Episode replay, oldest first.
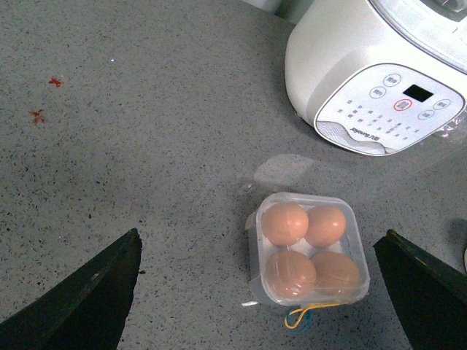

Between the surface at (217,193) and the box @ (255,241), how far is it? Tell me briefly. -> Looks like 6.8 centimetres.
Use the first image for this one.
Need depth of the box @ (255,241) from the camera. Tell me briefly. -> The camera is 27.8 centimetres from the box @ (255,241).
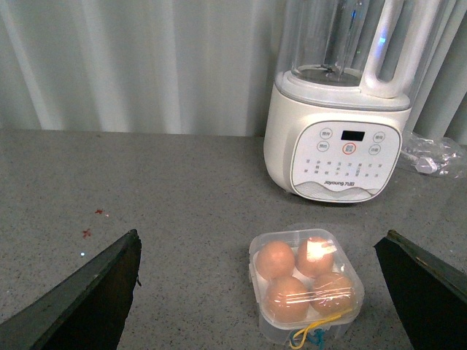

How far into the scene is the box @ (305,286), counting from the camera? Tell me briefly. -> The depth is 29.4 centimetres.
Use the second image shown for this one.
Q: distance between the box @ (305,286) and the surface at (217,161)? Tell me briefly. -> That's roughly 34.4 centimetres.
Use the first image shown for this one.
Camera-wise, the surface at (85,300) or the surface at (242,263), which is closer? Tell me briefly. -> The surface at (85,300), I think.
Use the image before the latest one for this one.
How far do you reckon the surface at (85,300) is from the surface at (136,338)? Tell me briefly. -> They're about 19.3 centimetres apart.
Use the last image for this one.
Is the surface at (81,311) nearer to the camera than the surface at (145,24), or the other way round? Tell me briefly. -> It looks like the surface at (81,311) is nearer.
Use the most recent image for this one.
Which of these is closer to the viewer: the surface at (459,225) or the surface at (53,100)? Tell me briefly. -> The surface at (459,225) is closer.
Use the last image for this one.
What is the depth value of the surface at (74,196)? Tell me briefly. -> The surface at (74,196) sits about 46.3 centimetres away.
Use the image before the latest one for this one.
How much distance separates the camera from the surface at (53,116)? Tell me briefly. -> Its depth is about 28.2 centimetres.
